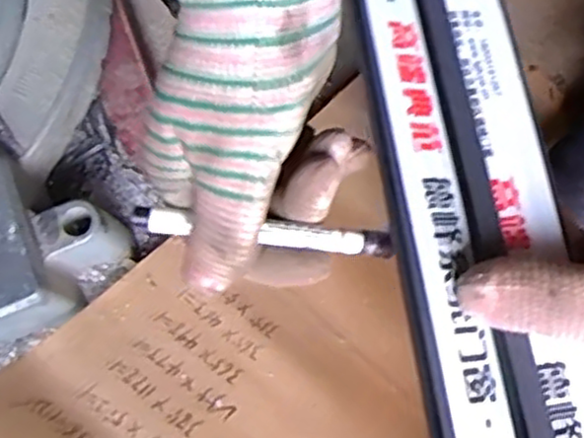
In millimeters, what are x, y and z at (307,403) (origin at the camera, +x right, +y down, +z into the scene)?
(8, 99, 392)

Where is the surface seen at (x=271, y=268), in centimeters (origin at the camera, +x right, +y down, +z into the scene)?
(-0.8, 2.1, 30.5)

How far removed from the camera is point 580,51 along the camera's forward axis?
499 millimetres

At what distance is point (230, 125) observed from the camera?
262mm

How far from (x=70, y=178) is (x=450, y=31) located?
0.255 m

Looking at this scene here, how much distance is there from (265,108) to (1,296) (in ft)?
0.620

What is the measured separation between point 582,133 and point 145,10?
1.009ft

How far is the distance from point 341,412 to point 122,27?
11.20 inches

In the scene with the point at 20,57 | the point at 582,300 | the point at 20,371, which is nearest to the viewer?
the point at 582,300

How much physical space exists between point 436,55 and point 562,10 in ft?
0.811

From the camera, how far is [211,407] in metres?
0.382

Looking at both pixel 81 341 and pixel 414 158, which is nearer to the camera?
pixel 414 158

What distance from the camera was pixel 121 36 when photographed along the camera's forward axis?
48.1 centimetres

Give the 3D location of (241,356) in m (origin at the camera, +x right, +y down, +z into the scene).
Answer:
(-0.028, 0.075, 0.399)

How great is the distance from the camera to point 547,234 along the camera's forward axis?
0.287 metres

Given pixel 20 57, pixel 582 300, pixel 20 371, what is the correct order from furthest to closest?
pixel 20 57 > pixel 20 371 > pixel 582 300

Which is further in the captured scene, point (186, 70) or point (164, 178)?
point (164, 178)

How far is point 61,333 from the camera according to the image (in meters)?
0.386

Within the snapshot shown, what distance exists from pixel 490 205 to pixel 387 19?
0.095 metres

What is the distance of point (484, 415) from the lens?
268mm

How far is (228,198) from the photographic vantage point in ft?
0.892

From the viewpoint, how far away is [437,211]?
0.291m

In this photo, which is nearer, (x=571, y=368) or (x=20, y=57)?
(x=571, y=368)
